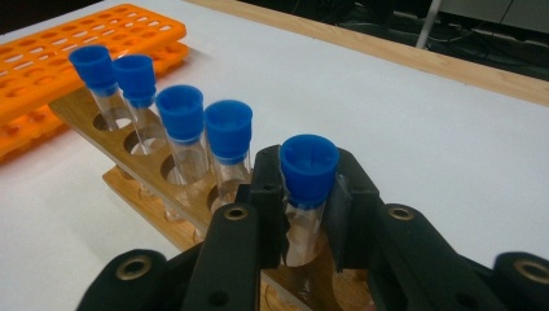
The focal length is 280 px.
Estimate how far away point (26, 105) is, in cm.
23.4
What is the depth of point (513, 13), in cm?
125.0
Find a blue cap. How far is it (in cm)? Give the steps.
Position in the image: (227, 115)
Edges: (228, 100), (228, 163)
Size in pixels = 163 - 100 = 63 px
Real size: about 1.8 cm
Depth = focal length * real size / size in pixels = 280 * 1.8 / 63 = 8.0 cm
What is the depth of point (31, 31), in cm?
43.0
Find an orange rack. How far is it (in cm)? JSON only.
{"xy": [126, 29], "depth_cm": 32.2}
